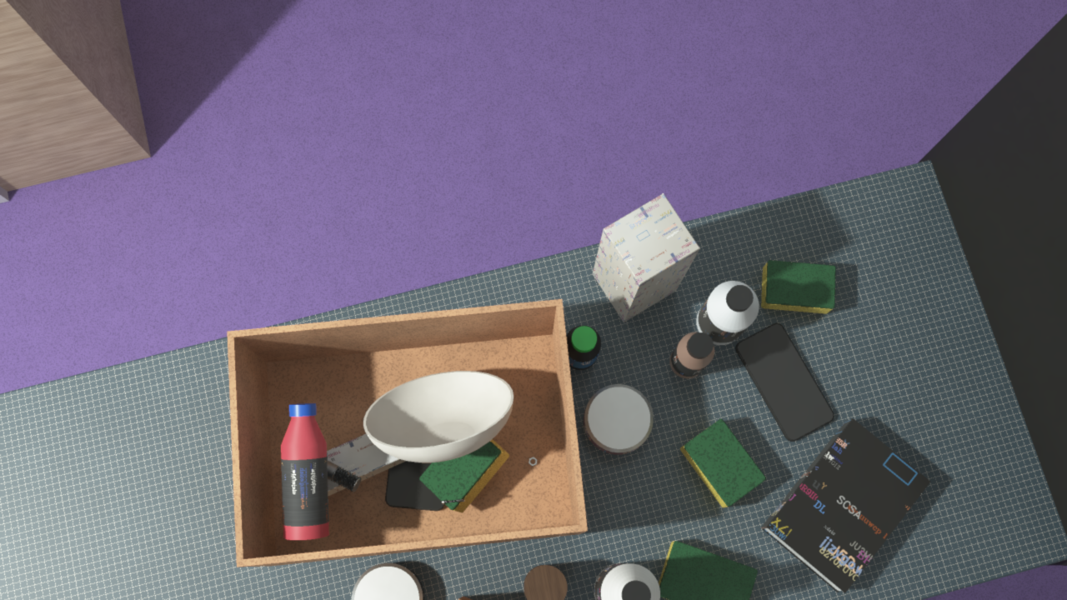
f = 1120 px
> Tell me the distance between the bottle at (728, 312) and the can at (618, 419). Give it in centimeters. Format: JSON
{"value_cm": 19}
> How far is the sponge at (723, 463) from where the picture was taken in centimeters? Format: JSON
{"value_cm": 137}
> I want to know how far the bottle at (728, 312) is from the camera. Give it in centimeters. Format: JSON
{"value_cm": 133}
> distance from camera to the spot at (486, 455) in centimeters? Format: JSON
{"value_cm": 133}
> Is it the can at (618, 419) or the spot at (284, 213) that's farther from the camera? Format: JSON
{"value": "spot at (284, 213)"}
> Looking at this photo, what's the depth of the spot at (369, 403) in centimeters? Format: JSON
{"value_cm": 142}
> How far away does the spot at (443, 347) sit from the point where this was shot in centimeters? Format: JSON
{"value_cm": 143}
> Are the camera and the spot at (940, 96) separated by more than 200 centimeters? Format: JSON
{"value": true}
